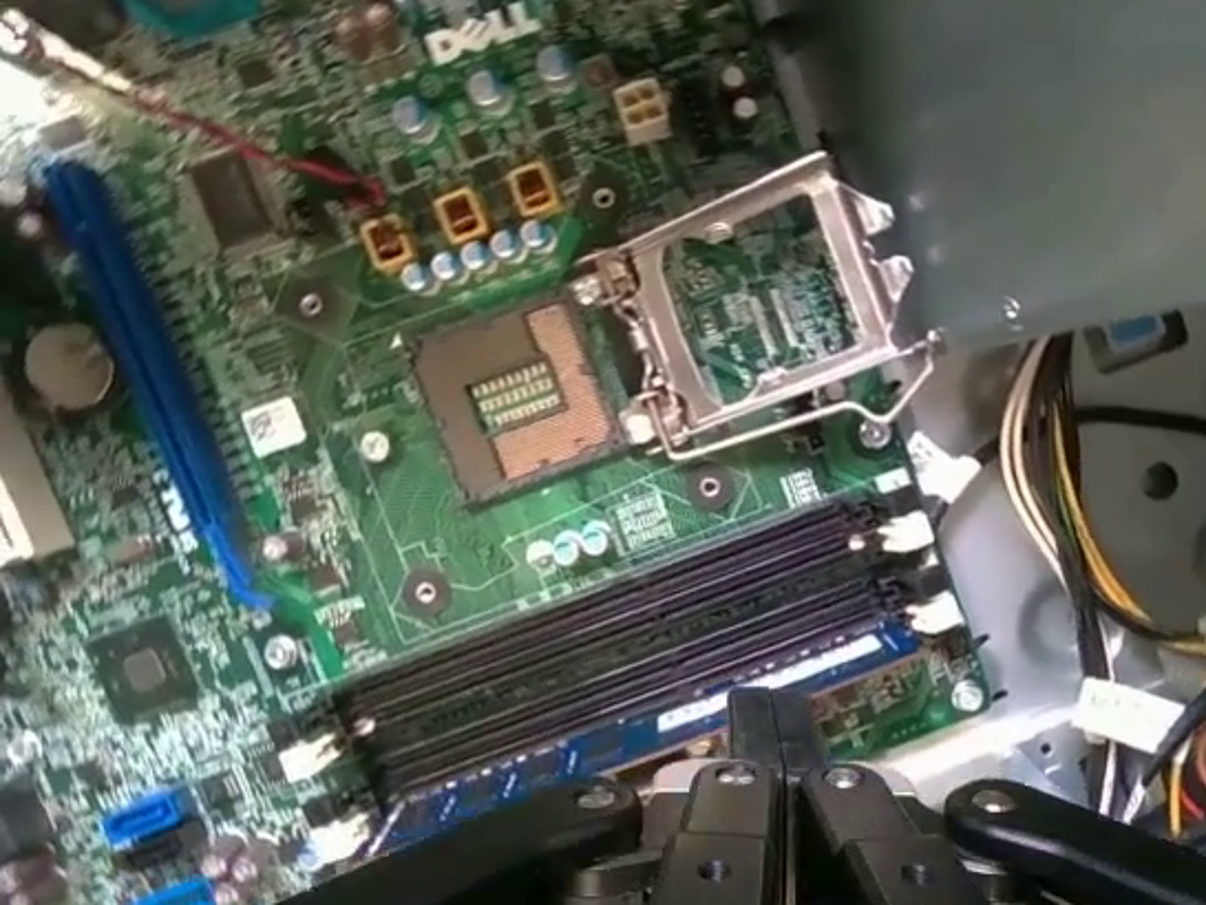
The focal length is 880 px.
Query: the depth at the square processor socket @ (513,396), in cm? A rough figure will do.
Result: 21
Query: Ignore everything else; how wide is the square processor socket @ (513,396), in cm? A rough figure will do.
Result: 4
